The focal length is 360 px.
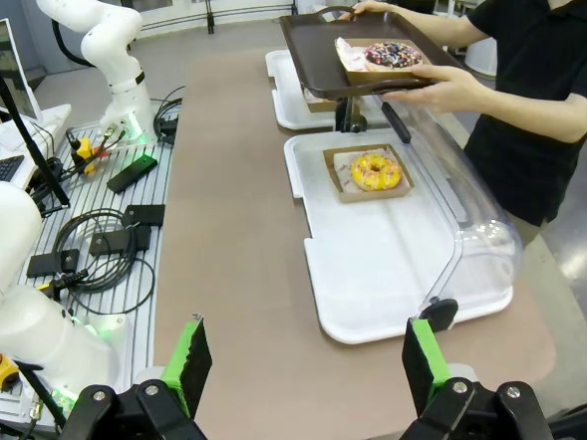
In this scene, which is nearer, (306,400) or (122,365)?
(306,400)

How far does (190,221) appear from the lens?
2.056 feet

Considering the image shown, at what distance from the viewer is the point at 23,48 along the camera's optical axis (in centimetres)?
292.5

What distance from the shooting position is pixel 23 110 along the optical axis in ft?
2.864

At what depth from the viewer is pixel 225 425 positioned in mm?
397

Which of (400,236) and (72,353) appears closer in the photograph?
(72,353)

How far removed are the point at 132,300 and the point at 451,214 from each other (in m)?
0.623

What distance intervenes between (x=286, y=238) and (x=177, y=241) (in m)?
0.187

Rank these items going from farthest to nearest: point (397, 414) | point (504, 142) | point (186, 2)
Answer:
point (186, 2) → point (504, 142) → point (397, 414)

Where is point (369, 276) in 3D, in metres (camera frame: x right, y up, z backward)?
(0.115, -0.085, -0.535)

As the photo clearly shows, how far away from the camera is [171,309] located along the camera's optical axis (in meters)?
0.509

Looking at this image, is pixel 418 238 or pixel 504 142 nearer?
pixel 418 238

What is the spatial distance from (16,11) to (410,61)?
14.377ft

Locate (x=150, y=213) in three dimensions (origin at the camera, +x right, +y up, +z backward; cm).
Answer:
(-34.6, 1.6, -82.9)

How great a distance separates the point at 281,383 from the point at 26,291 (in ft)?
1.251

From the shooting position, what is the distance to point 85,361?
0.492m

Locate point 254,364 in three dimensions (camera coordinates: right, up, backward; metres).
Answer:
(-0.051, -0.194, -0.454)

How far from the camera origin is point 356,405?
1.355 ft

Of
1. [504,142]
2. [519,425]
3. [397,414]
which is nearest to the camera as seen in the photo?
[519,425]

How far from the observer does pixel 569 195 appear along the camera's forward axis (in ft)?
6.354

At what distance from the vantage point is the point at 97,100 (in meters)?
2.809

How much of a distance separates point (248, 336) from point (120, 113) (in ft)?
2.795

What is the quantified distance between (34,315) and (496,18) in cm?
101.2
